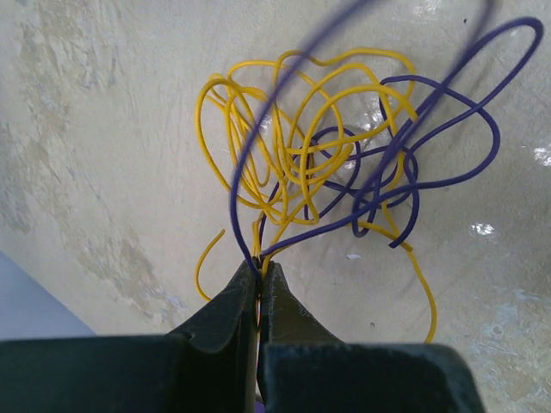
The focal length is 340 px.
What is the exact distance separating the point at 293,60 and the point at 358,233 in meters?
0.09

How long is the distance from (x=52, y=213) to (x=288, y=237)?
0.889 ft

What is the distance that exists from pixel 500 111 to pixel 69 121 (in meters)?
0.28

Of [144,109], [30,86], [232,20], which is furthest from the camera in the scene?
[30,86]

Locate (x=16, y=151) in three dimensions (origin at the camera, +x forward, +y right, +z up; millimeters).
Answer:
(316, -252, 55)

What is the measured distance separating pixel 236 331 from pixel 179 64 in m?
0.16

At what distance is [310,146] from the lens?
0.16 metres

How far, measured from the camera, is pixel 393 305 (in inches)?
6.90

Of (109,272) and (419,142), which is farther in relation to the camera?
(109,272)

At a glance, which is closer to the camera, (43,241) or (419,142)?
(419,142)

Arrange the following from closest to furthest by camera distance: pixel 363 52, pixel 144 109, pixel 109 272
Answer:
pixel 363 52 → pixel 144 109 → pixel 109 272

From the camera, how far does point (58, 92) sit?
0.25 m

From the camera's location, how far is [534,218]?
0.13m

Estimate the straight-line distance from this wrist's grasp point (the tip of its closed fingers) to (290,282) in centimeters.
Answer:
6.3

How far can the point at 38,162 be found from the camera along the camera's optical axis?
0.30 metres

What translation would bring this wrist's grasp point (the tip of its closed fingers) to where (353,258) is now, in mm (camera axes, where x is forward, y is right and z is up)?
(28, 46, -1)

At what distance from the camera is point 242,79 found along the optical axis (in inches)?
6.59

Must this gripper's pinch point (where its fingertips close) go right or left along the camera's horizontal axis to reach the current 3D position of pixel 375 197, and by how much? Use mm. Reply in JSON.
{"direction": "right", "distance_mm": 52}

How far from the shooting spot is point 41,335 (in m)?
0.44

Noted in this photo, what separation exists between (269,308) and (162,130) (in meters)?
0.16

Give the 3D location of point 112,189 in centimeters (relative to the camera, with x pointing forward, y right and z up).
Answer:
(26.2, -13.2, 1.5)

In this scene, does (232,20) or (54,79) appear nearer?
(232,20)

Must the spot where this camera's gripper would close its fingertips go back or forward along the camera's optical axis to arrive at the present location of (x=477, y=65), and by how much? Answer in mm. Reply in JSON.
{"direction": "back", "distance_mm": 30}

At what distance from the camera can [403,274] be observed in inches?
6.52

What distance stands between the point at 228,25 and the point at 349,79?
0.217ft

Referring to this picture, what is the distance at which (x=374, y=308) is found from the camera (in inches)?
7.18

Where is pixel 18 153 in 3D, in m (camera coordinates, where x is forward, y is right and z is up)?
(0.316, -0.250, 0.053)
